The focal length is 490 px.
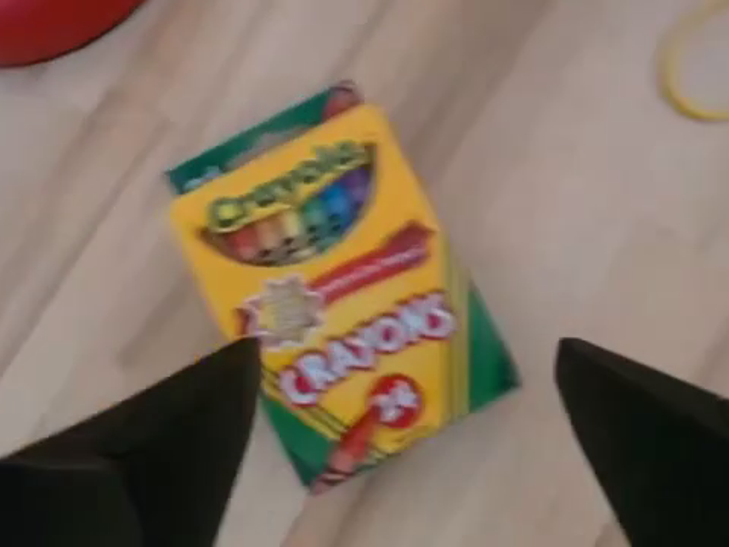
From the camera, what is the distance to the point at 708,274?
0.173 meters

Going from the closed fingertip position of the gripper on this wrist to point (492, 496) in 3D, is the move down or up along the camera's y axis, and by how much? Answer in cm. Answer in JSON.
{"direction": "down", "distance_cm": 5.7}

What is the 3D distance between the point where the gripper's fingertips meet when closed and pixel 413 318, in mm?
28

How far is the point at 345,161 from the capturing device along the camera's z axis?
142 mm

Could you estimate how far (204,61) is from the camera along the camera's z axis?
179 millimetres

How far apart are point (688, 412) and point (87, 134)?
7.68 inches

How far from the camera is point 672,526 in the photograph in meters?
0.073

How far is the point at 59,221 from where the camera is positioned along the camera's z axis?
175 millimetres

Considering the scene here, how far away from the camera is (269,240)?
0.140 metres

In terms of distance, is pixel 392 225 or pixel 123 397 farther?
pixel 123 397

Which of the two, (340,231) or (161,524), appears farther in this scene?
(340,231)

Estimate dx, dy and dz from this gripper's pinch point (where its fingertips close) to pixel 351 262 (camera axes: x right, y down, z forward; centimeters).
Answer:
(-1.5, -2.3, 2.9)

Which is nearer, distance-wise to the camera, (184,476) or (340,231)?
(184,476)

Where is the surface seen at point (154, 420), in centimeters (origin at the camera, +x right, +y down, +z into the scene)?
(-3.0, 2.1, 7.0)

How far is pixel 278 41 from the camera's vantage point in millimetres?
179

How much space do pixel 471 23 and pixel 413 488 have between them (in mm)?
167

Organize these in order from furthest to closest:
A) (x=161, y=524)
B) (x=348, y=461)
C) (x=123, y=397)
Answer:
1. (x=123, y=397)
2. (x=348, y=461)
3. (x=161, y=524)

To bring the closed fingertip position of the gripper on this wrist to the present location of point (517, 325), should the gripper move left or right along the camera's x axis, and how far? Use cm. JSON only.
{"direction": "right", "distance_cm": 4.3}

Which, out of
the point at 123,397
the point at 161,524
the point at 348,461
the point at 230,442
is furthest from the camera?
the point at 123,397

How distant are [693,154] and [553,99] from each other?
5.4 centimetres

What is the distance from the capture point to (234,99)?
0.178 meters

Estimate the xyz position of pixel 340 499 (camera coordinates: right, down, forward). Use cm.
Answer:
(-0.8, 7.8, 16.8)

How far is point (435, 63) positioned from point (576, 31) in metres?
0.053

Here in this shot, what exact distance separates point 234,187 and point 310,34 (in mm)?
73

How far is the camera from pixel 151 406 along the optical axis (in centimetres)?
7.4

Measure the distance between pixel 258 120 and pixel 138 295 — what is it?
0.075m

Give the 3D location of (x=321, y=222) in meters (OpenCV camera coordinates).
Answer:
(-0.012, -0.014, 0.140)
